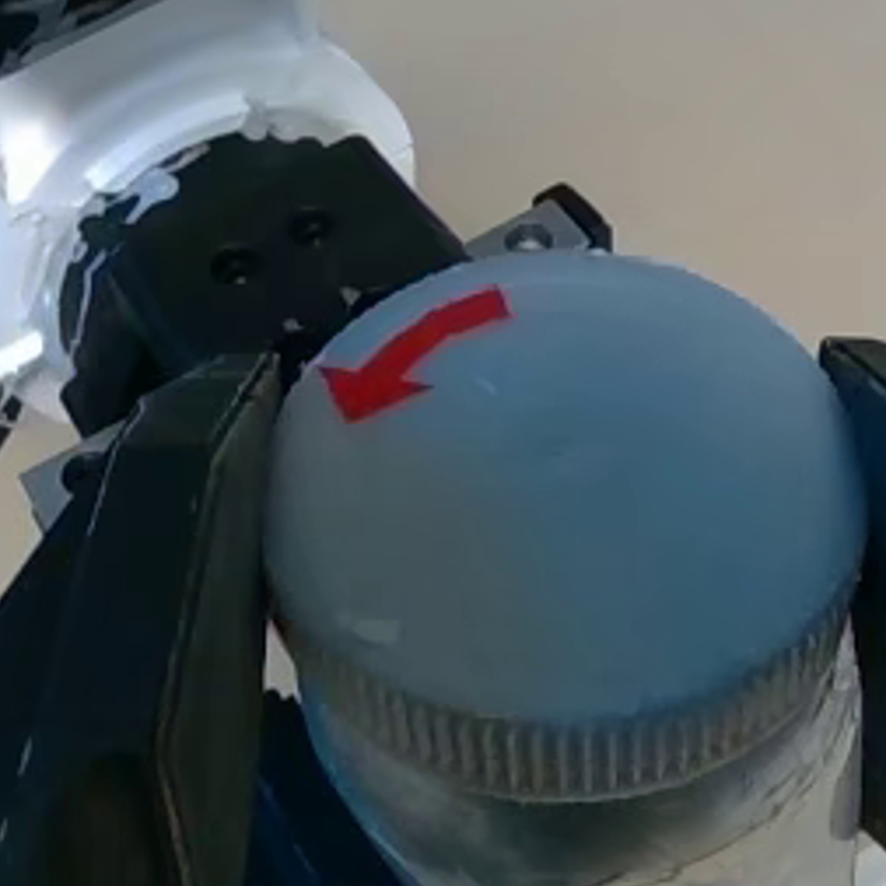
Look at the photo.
### I need the width of the round grey ribbed cap. Round it.
roughly 5 cm

